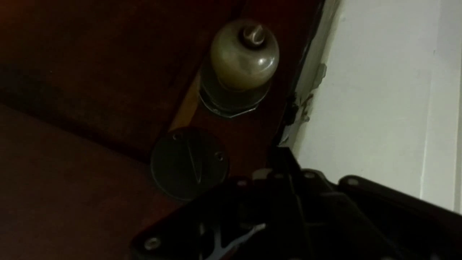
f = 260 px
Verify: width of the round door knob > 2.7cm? Yes.
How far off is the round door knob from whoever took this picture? 18.4cm.
